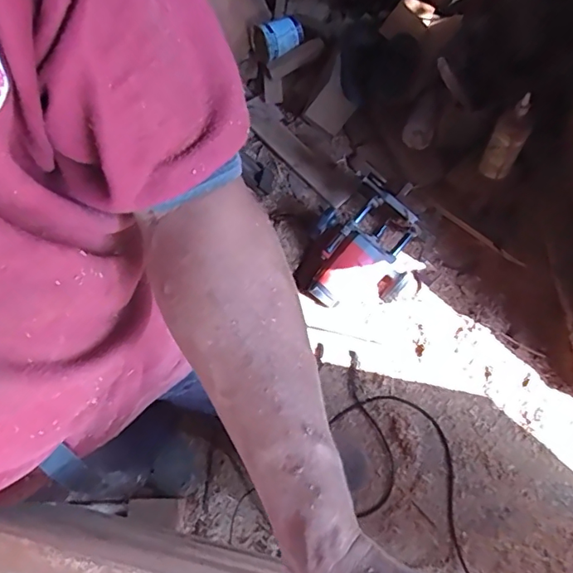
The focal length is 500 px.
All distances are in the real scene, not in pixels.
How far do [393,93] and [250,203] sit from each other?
4.324ft

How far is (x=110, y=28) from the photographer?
0.222m

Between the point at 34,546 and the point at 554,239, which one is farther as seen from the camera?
the point at 554,239

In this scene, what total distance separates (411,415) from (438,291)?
1.077ft

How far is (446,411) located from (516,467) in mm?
193

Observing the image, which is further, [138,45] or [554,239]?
[554,239]

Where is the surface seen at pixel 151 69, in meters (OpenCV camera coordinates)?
(-0.066, -0.106, 0.244)

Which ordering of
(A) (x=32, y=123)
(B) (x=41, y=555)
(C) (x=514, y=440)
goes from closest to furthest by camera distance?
1. (A) (x=32, y=123)
2. (B) (x=41, y=555)
3. (C) (x=514, y=440)

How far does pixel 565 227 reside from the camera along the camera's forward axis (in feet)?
4.000

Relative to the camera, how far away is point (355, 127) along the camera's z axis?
1.552 meters

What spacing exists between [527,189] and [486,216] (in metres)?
0.140

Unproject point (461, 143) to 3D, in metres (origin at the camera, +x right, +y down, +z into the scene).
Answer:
(0.478, -0.390, 1.340)

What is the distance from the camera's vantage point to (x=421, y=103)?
4.621 ft

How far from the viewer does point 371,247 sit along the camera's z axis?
4.142 ft

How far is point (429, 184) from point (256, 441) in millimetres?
1324

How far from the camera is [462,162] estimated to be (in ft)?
4.462

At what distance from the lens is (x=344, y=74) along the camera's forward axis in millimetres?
1565

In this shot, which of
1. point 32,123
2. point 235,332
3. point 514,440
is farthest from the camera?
point 514,440

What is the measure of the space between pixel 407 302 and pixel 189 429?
0.644 m

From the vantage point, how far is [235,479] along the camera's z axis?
120.2cm

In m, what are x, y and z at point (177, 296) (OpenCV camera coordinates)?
(-0.064, 0.006, 0.295)

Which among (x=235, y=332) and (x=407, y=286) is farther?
(x=407, y=286)

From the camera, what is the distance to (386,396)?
1.229m
